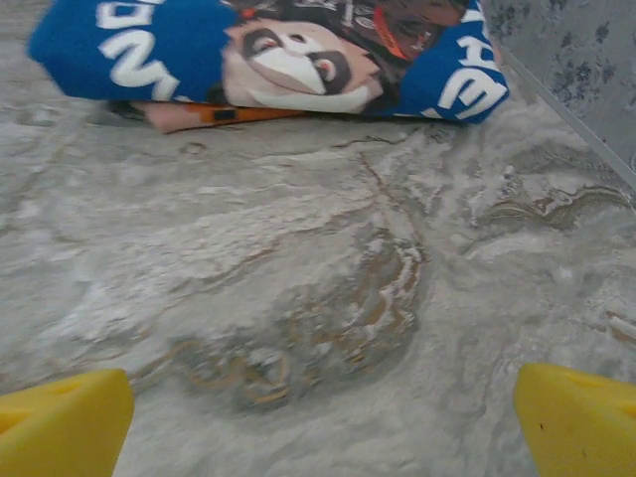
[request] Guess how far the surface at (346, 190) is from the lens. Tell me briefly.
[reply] The surface at (346, 190) sits 0.205 m from the camera.
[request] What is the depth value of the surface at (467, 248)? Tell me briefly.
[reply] The depth at the surface at (467, 248) is 0.183 m.
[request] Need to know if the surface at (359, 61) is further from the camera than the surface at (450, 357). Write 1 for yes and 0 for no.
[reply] 1
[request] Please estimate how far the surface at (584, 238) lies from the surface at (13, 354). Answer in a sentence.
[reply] The distance of the surface at (584, 238) from the surface at (13, 354) is about 0.255 m.
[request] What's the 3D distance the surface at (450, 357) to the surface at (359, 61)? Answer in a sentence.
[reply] The segment joining the surface at (450, 357) and the surface at (359, 61) has a length of 0.158 m.
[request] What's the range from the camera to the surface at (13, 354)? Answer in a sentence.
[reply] From where the picture was taken, the surface at (13, 354) is about 0.148 m away.
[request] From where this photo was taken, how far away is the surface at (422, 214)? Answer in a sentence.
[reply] The distance between the lens and the surface at (422, 214) is 0.196 m.
